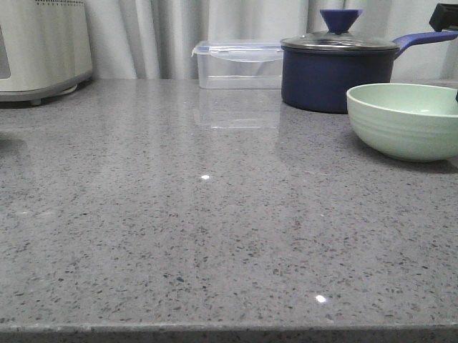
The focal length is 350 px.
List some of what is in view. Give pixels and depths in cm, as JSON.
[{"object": "white curtain", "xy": [132, 39], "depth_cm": 78.8}, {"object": "clear plastic food container", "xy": [207, 53], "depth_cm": 61.9}, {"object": "cream toaster", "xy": [46, 52], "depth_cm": 51.9}]
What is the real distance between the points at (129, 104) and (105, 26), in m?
0.162
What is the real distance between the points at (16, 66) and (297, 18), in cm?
51.1
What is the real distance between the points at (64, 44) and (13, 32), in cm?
9.8
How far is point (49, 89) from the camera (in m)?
0.535
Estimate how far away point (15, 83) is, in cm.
49.8
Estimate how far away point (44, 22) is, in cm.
51.1
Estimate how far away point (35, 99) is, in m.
0.519
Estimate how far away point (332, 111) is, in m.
0.492
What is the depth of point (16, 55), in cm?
48.7
